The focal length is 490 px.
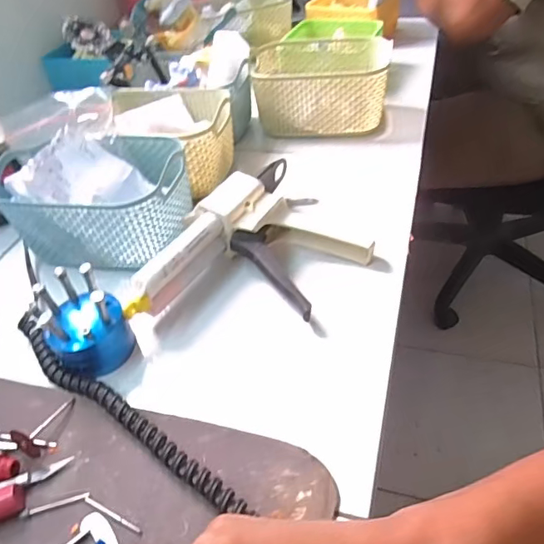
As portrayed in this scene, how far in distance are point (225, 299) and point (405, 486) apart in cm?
87.1

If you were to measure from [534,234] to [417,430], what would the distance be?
868 millimetres

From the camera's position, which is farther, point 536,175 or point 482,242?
point 482,242

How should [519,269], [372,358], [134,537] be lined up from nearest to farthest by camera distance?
[134,537] < [372,358] < [519,269]

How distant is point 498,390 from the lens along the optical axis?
3.662ft

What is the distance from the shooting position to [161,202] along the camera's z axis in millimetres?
425

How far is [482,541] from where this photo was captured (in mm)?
200

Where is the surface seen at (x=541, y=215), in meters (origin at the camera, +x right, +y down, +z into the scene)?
(0.873, -0.185, 1.584)

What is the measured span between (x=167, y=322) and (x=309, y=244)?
14.6cm

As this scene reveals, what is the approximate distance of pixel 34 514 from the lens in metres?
0.30

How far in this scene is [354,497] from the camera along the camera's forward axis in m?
0.30

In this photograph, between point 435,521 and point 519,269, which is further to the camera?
point 519,269

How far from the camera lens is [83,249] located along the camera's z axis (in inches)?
17.67

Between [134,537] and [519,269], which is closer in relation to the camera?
[134,537]

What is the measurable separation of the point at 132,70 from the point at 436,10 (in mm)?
549

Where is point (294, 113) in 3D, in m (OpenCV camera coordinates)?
(0.028, -0.191, 0.590)

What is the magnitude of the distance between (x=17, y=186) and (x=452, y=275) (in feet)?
4.13

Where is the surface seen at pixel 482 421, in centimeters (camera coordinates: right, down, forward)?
(47.8, 33.8, 110.7)

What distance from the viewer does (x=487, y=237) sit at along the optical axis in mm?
1404

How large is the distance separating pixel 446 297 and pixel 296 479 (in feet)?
3.77

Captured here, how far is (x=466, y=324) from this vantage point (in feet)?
4.59

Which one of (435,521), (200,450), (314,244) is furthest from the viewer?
(314,244)

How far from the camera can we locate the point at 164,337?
405mm
